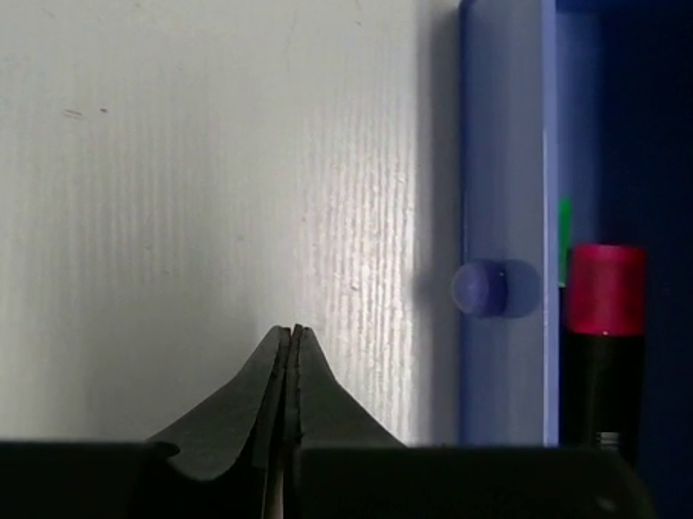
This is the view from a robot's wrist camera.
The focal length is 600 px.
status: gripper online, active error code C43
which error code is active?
C43
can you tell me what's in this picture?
a dark gripper points over a pale, faintly ridged surface, with a blue drawer or bin on the right that has a round knob and some items inside.
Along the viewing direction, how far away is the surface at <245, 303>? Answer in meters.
0.223
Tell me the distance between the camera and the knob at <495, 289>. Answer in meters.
0.185
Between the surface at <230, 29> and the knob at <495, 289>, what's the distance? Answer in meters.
0.140
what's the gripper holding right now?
nothing, it's empty
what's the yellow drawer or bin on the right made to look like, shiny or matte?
it's blue, not yellow, and looks a bit shiny
